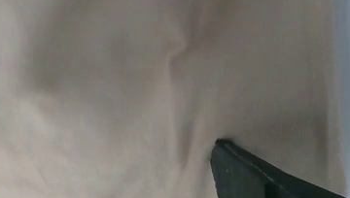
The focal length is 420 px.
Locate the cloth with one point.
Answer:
(28, 22)

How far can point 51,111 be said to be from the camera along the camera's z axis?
163 millimetres

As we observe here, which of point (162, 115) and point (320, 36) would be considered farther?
point (162, 115)

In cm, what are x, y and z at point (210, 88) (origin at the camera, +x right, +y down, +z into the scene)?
(1.1, -0.3, 14.2)

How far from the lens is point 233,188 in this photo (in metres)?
0.141

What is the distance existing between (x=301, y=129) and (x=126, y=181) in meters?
0.072

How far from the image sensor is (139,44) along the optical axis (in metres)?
0.140

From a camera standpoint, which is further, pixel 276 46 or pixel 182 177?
pixel 182 177

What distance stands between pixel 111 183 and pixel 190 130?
0.046 metres

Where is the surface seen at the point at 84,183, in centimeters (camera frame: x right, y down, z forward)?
(-4.0, 3.7, 17.8)

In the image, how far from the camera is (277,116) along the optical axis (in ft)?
0.464

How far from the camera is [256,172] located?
118 mm

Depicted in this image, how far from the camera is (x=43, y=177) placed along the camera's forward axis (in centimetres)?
18.3

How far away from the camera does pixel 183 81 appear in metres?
0.143

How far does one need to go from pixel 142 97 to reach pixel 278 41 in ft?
0.163

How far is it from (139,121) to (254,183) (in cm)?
5.2

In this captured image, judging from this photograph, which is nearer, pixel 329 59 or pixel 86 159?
pixel 329 59

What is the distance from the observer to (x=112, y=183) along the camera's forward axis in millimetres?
174
